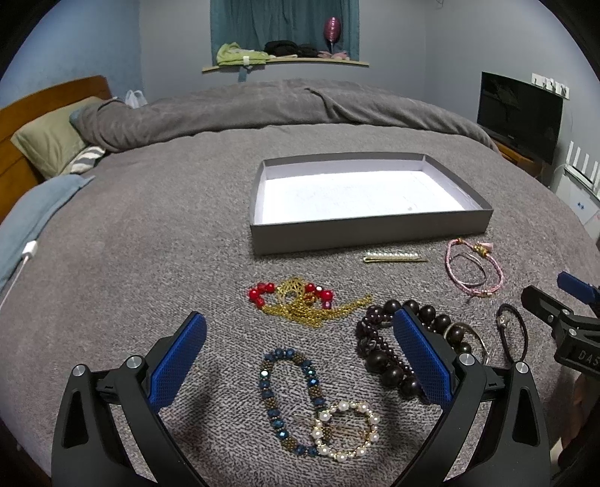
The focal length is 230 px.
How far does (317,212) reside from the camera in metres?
0.28

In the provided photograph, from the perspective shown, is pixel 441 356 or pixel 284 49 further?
pixel 284 49

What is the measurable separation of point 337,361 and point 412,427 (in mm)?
71

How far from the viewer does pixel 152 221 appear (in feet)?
0.94

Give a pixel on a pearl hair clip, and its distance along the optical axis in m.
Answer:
(394, 257), 0.209 m

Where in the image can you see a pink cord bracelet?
(473, 271)

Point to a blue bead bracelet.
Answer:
(291,397)

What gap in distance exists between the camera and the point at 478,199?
24.0cm

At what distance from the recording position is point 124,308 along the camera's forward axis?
0.557 feet

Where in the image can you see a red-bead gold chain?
(311, 304)

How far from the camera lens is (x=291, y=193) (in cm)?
32.2

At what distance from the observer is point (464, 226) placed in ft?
0.72

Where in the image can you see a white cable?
[30,248]

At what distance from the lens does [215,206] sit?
0.31 metres

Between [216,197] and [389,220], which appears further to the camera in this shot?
[216,197]

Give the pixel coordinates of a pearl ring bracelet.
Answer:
(347, 431)

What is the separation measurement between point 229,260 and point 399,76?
263.6 centimetres

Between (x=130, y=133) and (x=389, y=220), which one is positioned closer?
(x=389, y=220)

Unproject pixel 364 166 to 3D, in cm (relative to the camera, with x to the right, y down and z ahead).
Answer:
(10.8, -13.6, 36.0)

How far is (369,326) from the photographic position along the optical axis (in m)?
0.14

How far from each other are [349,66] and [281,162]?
7.254ft

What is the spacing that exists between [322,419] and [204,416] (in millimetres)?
71

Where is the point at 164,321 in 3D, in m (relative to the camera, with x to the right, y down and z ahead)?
(-0.112, 0.061, 0.162)
